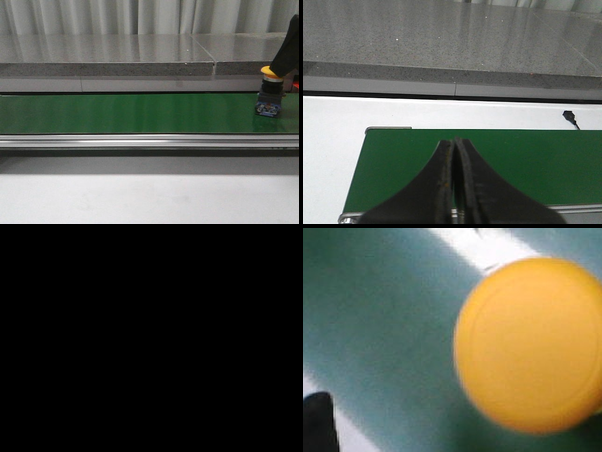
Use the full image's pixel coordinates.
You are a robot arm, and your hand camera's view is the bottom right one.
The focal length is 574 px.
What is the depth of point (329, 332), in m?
0.211
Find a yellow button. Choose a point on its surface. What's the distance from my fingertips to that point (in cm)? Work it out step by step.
Where the fingertips would meet: at (544, 430), depth ≈ 11.7 cm
Yellow button: at (539, 342), depth ≈ 12.3 cm
Ahead = object depth - fingertip depth = 12.3 - 11.7 = 0.6 cm
Right of the fingertips ≈ -0.1 cm
Down from the fingertips ≈ -1.7 cm
Straight-line distance = sqrt(ahead^2 + right^2 + down^2) = sqrt(0.6^2 + (-0.1)^2 + (-1.7)^2) = 1.8 cm
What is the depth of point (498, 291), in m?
0.128
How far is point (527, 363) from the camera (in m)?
0.123
